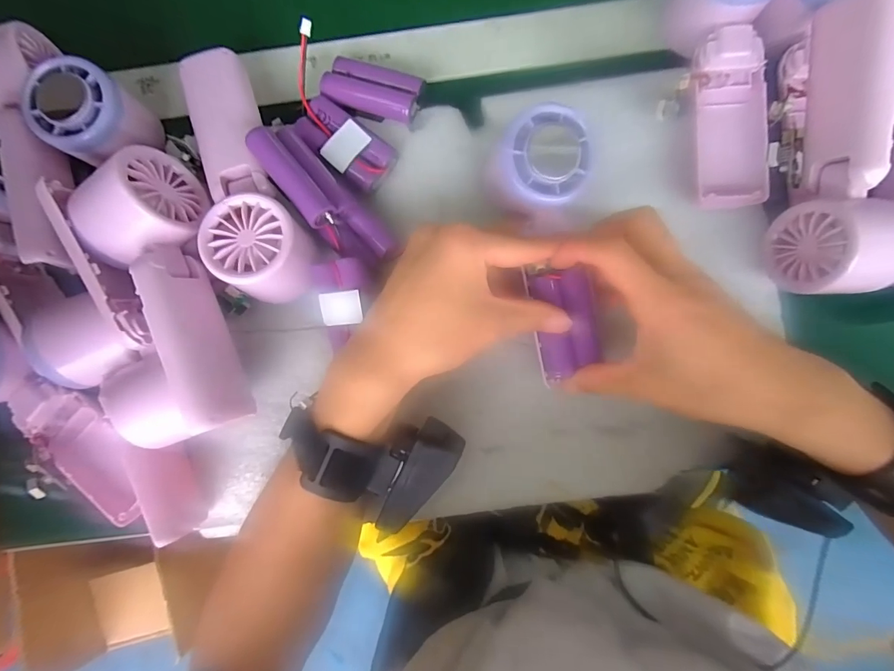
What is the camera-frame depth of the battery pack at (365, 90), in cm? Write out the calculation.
Opposite edges: (322, 75), (416, 103)
True span parallel to the image plane: about 6.8 cm
Span in the image = sqrt((416 - 322)^2 + (103 - 75)^2) = 98 px
Focal length: about 420 px
Distance = focal length * true span / span in the image = 420 * 6.8 / 98 = 29.1 cm
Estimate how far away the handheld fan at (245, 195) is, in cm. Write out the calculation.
Opposite edges: (188, 56), (285, 303)
True span parallel to the image plane: about 16.5 cm
Span in the image = sqrt((285 - 188)^2 + (303 - 56)^2) = 265 px
Distance = focal length * true span / span in the image = 420 * 16.5 / 265 = 26.2 cm
